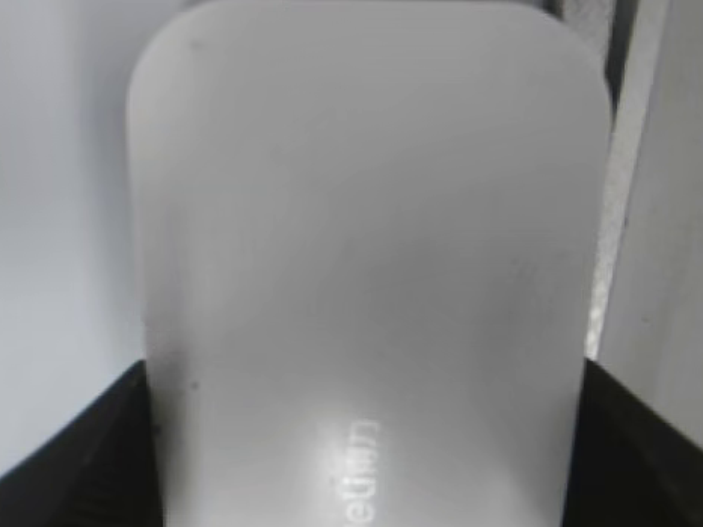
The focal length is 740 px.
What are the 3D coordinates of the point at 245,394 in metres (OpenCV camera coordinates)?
(-0.015, 0.019, 0.105)

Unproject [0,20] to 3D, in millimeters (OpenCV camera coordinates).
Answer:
(-61, -42, 130)

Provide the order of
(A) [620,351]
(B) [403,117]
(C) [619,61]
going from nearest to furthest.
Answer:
(B) [403,117] < (C) [619,61] < (A) [620,351]

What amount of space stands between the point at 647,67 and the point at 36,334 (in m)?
0.13

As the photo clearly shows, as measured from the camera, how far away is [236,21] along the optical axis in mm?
91

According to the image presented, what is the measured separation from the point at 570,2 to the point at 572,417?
0.07 meters

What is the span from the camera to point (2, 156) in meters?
0.14

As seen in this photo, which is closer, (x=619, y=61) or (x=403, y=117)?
(x=403, y=117)

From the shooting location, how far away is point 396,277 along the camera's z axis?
0.10 metres

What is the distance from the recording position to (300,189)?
0.319 feet

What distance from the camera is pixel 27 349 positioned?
0.16 m

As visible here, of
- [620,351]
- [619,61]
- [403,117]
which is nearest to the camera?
[403,117]

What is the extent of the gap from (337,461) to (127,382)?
0.03m

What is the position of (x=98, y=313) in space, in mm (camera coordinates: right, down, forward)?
(-52, 10, 153)

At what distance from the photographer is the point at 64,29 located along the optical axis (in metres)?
0.13

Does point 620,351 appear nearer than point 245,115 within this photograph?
No

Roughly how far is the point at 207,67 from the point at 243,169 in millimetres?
14

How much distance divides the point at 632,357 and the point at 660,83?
57mm

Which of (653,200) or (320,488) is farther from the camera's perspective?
(653,200)

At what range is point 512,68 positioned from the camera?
0.09 metres

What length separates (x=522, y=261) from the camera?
10.0 centimetres

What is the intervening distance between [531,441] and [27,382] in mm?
109

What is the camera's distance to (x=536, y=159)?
9.6 cm
